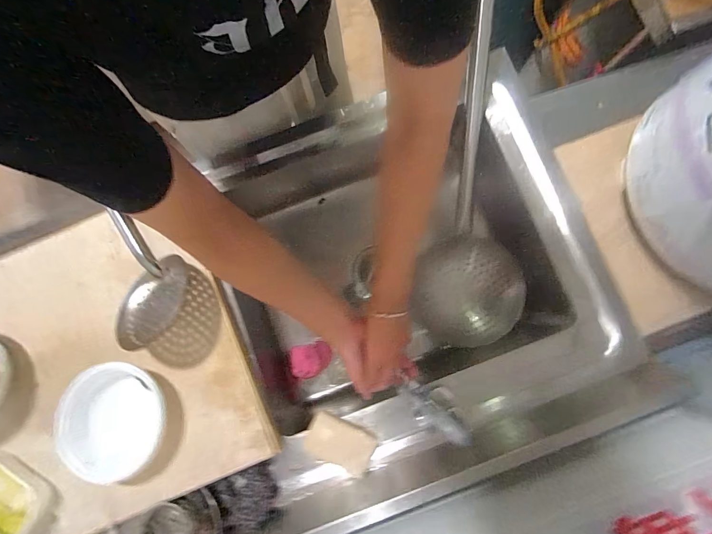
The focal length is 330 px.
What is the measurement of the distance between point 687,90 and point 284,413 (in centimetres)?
80.2

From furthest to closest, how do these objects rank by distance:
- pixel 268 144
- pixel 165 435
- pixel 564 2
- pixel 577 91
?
pixel 564 2 > pixel 577 91 > pixel 268 144 > pixel 165 435

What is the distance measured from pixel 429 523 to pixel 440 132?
1.682 feet

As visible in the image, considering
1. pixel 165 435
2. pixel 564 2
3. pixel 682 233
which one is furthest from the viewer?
pixel 564 2

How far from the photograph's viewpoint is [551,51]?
99.8 centimetres

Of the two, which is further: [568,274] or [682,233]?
[568,274]

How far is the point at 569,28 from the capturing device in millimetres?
941

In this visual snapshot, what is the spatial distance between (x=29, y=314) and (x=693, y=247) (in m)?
0.965

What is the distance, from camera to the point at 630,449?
17.91 inches

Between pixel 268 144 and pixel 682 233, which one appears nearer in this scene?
pixel 682 233

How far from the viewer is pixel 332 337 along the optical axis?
1.440 ft

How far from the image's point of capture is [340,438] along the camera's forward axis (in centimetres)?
49.7

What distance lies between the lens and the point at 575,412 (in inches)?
19.79

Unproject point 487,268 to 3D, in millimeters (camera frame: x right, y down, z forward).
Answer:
(270, 3, 686)

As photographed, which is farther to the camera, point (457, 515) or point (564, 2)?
point (564, 2)

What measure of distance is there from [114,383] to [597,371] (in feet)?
2.440

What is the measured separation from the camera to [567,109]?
706mm

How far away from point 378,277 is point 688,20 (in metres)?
0.761

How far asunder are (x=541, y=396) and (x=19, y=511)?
0.792 meters

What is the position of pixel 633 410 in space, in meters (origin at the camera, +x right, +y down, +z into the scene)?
(0.399, 0.207, 0.480)

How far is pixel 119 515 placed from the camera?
470 mm

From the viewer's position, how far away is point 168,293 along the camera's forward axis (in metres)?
0.517

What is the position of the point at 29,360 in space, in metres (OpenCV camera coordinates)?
(-0.512, 0.146, 0.519)
